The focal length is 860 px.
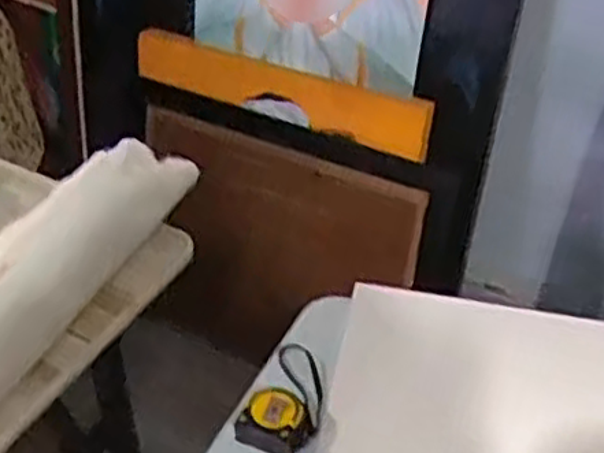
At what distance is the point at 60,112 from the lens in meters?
2.104

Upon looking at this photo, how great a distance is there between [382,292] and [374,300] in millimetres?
17

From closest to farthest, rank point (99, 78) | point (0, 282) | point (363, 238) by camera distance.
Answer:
point (0, 282) < point (363, 238) < point (99, 78)

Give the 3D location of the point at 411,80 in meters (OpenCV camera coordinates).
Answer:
(0.199, -0.266, 1.564)

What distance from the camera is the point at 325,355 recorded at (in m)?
1.003

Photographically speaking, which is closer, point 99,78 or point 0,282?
point 0,282

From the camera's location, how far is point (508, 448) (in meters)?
0.902

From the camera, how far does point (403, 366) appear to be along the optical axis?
1002 mm

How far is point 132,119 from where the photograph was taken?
1.850m

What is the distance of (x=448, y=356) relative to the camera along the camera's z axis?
1030mm

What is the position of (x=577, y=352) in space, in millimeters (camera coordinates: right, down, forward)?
(333, 152, 1052)

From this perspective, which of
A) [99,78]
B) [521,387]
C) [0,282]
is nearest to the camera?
[0,282]

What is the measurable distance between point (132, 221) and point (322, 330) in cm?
26.1

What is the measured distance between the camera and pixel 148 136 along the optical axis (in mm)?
1789

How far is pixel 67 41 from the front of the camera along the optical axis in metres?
1.915

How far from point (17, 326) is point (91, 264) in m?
0.100

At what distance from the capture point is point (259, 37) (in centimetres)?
161.4

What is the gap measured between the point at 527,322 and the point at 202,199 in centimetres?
87.7

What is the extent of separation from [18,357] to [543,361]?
60.4 centimetres

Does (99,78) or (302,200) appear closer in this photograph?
(302,200)

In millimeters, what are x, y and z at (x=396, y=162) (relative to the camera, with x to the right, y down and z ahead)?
(172, -117, 1568)

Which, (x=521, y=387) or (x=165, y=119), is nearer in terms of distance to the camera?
(x=521, y=387)

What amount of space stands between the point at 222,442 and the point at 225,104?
2.979ft
